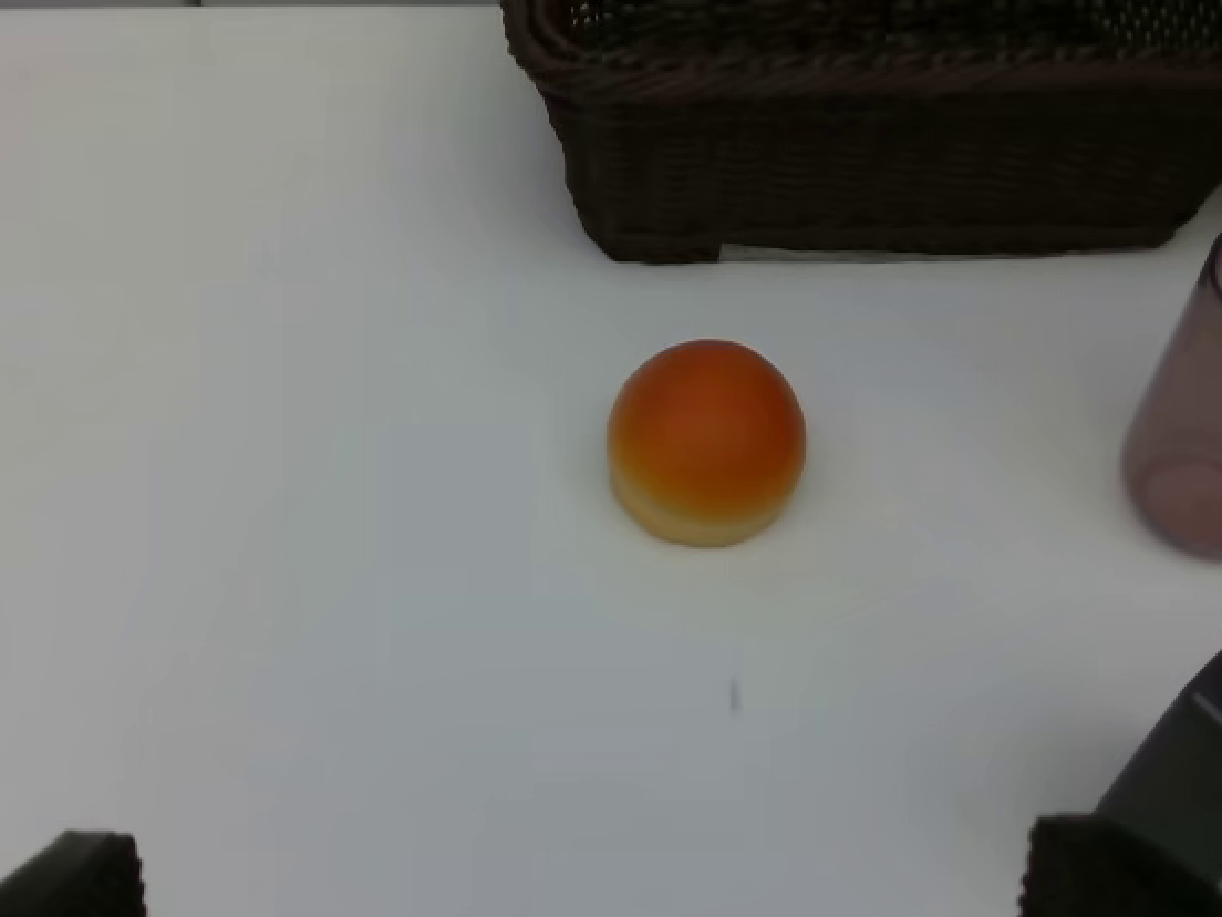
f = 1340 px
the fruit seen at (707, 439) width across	64 millimeters
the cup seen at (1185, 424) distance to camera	412 millimeters
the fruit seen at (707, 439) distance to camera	423 millimeters
